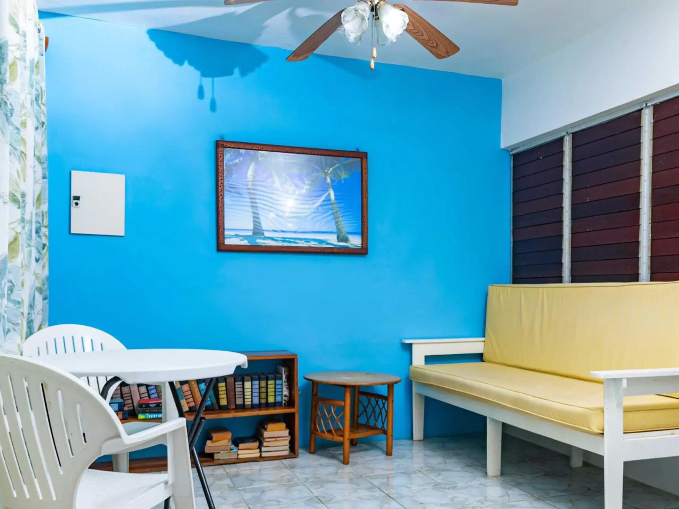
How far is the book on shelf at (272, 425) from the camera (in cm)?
360.2
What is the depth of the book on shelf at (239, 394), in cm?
352.1
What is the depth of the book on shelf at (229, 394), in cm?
350.6
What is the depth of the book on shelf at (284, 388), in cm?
363.3
